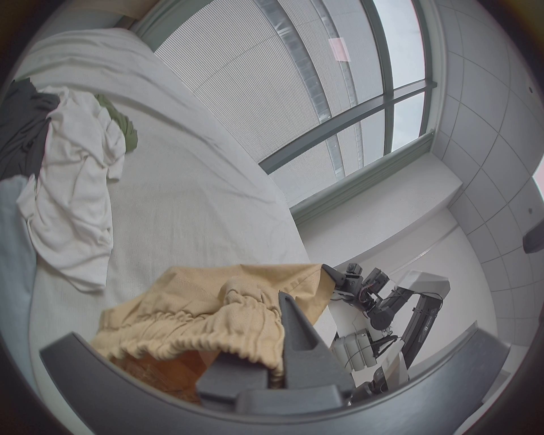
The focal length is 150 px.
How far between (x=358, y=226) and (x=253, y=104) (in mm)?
1924

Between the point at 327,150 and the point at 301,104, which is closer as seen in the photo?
the point at 301,104

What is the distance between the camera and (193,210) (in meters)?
0.33

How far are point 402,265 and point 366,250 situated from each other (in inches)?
46.53

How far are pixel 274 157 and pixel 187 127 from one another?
106.7cm

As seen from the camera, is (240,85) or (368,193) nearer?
(240,85)

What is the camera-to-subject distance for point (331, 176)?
1.76 metres

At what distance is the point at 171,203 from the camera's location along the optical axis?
276mm

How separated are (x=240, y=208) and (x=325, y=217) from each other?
1.81 m

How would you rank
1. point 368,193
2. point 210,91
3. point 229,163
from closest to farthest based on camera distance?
1. point 229,163
2. point 210,91
3. point 368,193

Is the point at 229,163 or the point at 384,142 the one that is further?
the point at 384,142

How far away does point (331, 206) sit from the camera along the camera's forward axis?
2029mm

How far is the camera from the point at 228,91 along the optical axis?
859mm

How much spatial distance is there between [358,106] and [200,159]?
5.343ft

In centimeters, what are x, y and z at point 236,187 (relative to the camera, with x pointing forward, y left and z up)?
(60.2, 14.6, 12.5)

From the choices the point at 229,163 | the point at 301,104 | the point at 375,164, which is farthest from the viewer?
the point at 375,164

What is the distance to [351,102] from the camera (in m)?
1.13

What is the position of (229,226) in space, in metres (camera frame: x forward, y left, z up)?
(0.432, 0.125, -0.026)

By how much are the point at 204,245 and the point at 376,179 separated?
7.733 feet

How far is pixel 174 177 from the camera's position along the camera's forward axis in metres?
0.31

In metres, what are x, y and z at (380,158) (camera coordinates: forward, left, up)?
(1.671, -1.528, 0.828)

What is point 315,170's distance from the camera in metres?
1.63

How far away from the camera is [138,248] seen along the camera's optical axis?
0.580ft
